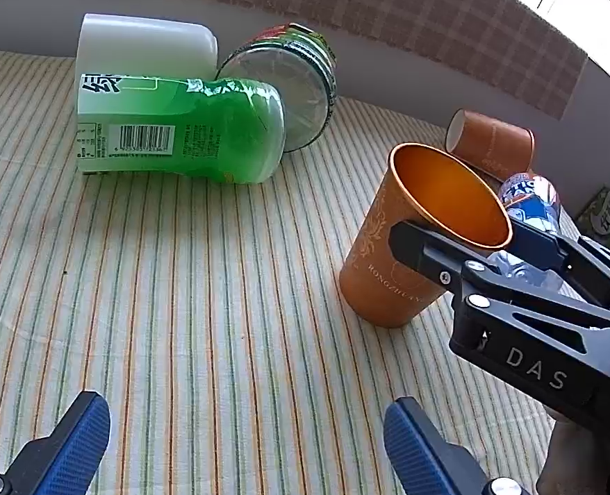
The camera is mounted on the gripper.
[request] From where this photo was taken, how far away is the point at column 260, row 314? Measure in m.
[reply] 0.211 m
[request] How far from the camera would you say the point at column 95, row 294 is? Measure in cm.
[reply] 18.1 cm
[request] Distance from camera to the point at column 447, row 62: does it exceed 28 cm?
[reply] yes
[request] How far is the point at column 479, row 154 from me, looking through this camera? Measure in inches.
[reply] 16.2 in
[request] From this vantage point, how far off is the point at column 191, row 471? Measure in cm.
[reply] 14.7 cm
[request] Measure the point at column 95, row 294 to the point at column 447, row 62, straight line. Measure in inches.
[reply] 18.6 in
